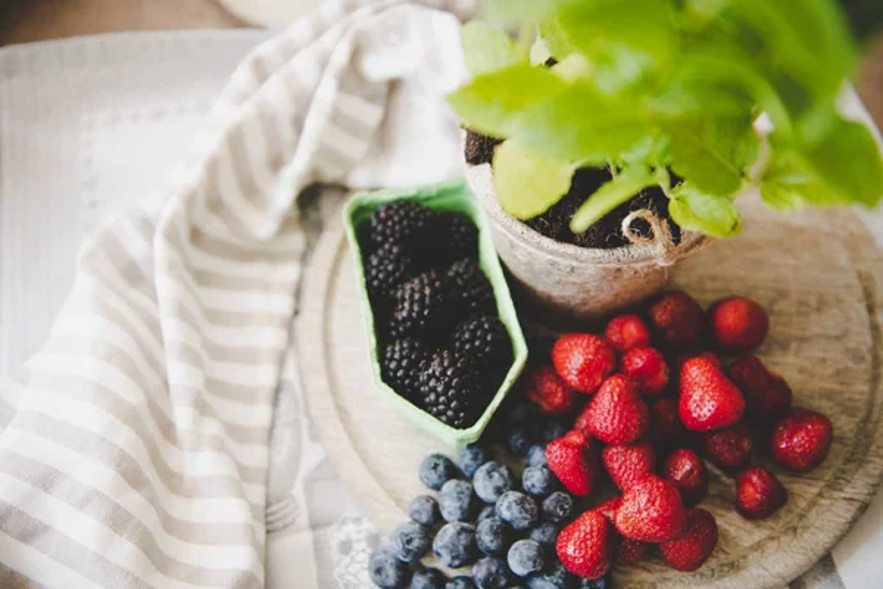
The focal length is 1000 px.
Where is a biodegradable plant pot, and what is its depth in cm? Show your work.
Pixel: (580, 267)
Edges: (495, 243), (665, 281)
Apparent span = sqrt((665 - 495)^2 + (281 - 243)^2) = 174 px
Real span: about 7.8 cm
Depth = focal length * real span / apparent span = 1000 * 7.8 / 174 = 44.8 cm
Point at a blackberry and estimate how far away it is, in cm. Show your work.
Pixel: (452, 389)
Edges: (436, 352), (468, 426)
Apparent span = sqrt((468 - 436)^2 + (426 - 352)^2) = 81 px
Real span: about 3.6 cm
Depth = focal length * real span / apparent span = 1000 * 3.6 / 81 = 44.4 cm
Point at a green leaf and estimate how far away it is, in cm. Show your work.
Pixel: (583, 125)
Edges: (512, 130), (646, 124)
Apparent span = sqrt((646 - 512)^2 + (130 - 124)^2) = 134 px
Real span: about 4.3 cm
Depth = focal length * real span / apparent span = 1000 * 4.3 / 134 = 32.1 cm
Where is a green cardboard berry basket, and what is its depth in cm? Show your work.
Pixel: (484, 261)
Edges: (411, 190), (473, 441)
Apparent span = sqrt((473 - 411)^2 + (441 - 190)^2) = 259 px
Real span: about 12.9 cm
Depth = focal length * real span / apparent span = 1000 * 12.9 / 259 = 49.8 cm
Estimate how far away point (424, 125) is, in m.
0.561
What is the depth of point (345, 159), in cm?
55.5
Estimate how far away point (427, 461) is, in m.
0.461
